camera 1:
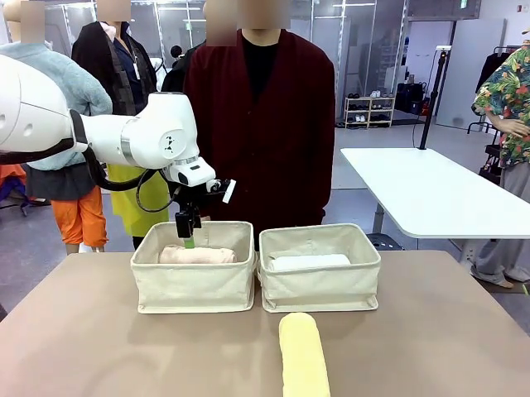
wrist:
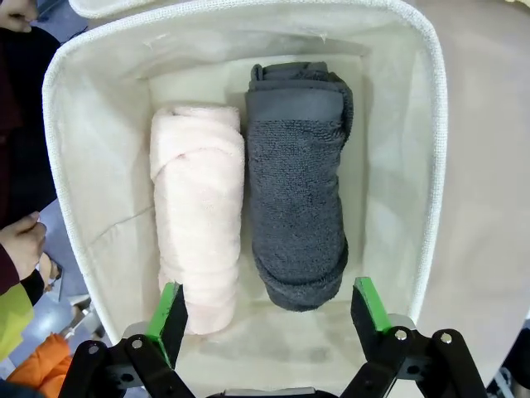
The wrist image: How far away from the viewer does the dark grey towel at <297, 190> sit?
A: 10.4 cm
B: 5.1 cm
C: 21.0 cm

C

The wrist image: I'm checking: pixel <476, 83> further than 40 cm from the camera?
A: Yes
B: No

B

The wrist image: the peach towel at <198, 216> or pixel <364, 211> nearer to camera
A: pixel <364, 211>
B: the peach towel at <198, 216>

B

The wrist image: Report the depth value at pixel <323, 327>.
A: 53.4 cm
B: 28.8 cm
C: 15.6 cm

B

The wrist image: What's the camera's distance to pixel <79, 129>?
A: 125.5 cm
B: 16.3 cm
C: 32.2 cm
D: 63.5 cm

B

